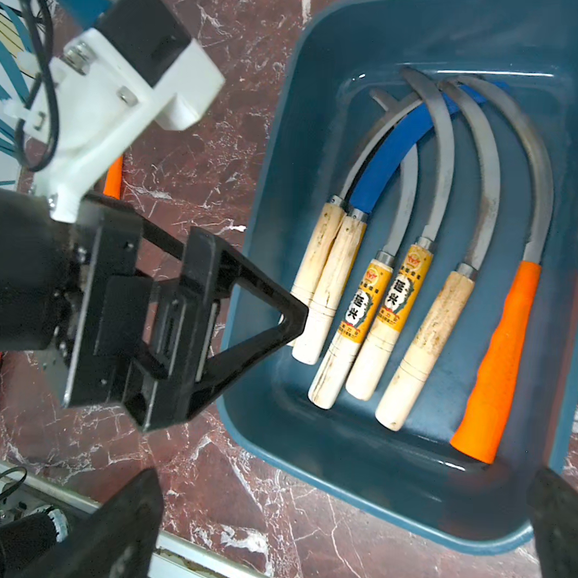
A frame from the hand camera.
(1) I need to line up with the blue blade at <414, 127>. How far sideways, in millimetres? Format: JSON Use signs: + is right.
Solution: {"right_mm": 63}
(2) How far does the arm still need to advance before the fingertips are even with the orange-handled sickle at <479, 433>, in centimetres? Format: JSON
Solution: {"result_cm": 13.4}
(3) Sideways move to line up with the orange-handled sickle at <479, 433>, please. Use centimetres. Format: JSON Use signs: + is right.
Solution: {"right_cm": 10.1}
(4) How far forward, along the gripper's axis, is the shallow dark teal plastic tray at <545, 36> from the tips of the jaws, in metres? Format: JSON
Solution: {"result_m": 0.271}
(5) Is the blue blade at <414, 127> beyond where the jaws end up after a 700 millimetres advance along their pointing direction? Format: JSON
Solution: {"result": false}
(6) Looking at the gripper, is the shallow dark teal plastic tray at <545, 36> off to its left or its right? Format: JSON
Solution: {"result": "right"}
